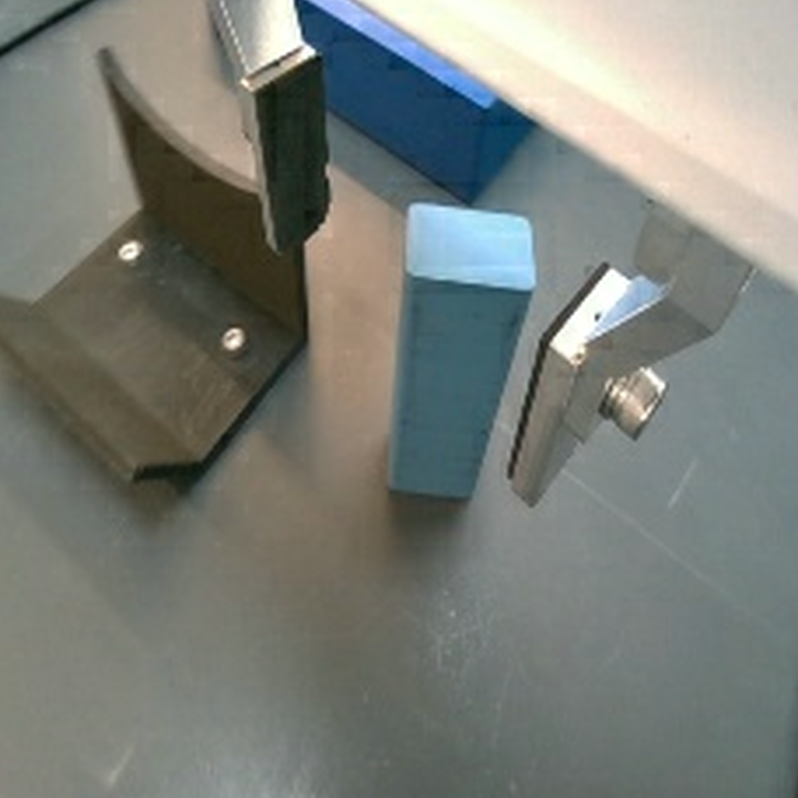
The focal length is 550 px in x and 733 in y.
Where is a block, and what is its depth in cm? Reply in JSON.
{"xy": [470, 278], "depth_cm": 16.7}
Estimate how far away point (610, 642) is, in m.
0.224
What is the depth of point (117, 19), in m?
0.406
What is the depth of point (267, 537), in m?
0.237
